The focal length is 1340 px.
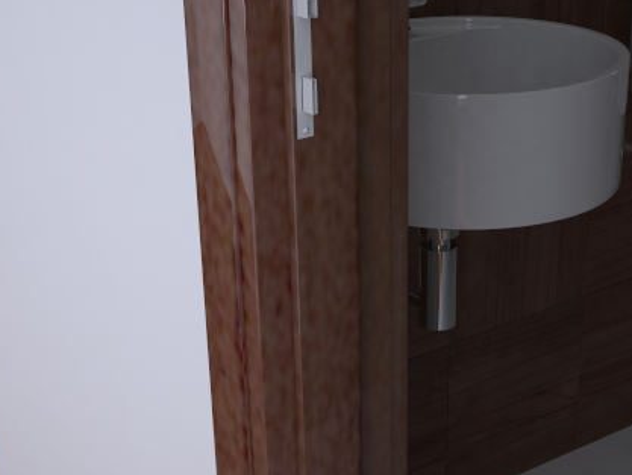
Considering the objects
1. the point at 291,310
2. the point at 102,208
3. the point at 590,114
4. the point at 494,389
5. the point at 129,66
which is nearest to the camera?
the point at 291,310

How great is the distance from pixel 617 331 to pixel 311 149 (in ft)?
5.08

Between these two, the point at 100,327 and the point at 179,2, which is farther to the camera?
the point at 100,327

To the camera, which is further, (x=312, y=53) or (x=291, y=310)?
(x=291, y=310)

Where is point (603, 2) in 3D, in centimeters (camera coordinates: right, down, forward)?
(46, -37, 219)

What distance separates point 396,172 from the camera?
1.14 metres

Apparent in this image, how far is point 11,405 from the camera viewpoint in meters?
1.78

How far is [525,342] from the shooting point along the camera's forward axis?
2319mm

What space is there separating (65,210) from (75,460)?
1.14 ft

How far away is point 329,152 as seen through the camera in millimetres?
1048

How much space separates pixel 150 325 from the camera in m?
1.35

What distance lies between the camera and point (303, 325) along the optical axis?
1.08 metres

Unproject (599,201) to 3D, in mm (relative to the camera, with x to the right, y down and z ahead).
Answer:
(356, -45, 1694)

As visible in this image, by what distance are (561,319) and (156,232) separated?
1.22 m

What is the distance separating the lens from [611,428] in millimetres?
2540

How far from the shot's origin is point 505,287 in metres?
2.25

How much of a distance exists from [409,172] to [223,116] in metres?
0.62

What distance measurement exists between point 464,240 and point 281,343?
1105 millimetres

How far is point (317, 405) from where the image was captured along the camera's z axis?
112cm

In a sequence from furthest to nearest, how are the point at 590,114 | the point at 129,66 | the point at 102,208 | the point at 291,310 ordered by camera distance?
1. the point at 590,114
2. the point at 102,208
3. the point at 129,66
4. the point at 291,310

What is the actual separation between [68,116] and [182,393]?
1.01 ft

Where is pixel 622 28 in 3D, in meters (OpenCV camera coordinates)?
(0.50, -0.34, 2.23)

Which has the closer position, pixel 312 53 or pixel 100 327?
pixel 312 53
